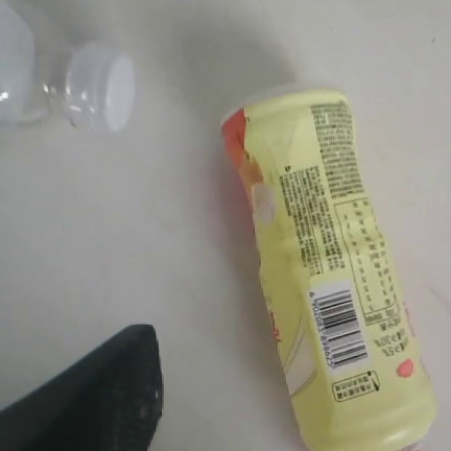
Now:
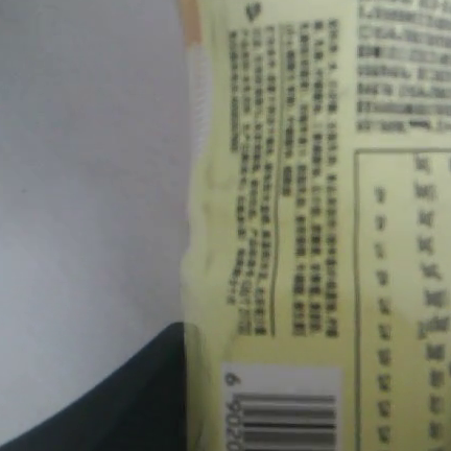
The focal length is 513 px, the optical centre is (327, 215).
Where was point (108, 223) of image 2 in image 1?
[185, 251]
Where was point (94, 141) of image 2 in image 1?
[176, 204]
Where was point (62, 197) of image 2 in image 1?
[158, 238]
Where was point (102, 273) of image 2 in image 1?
[183, 281]
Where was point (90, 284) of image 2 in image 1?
[176, 288]
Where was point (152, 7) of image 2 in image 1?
[207, 128]
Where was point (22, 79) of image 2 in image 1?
[134, 172]
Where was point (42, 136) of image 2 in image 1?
[146, 203]
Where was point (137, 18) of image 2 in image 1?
[198, 134]
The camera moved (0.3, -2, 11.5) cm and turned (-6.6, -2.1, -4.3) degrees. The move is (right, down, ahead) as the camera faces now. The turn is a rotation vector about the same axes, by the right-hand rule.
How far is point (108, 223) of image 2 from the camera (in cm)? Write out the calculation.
Match in image 1: (185, 251)
Lens distortion: small
With the camera's turn undone = (185, 251) rotated by (6.6, 2.1, 4.3) degrees = (205, 182)
Disparity in x = 205 − 108 = 97 px
Pixels from centre = 205 − 327 = -122 px
Depth = (focal length × move right − pixels from centre × move ahead) ÷ disparity = (513 × 0.3 − (-122) × 11.5) ÷ 97 = (153.9 − (-1403)) ÷ 97 = 1556.9 ÷ 97 = 16.1 cm
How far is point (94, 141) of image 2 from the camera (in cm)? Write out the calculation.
Match in image 1: (176, 204)
Lens distortion: small
With the camera's turn undone = (176, 204) rotated by (6.6, 2.1, 4.3) degrees = (198, 134)
Disparity in x = 198 − 94 = 104 px
Pixels from centre = 198 − 327 = -129 px
Depth = (focal length × move right − pixels from centre × move ahead) ÷ disparity = (513 × 0.3 − (-129) × 11.5) ÷ 104 = (153.9 − (-1483.5)) ÷ 104 = 1637.4 ÷ 104 = 15.7 cm
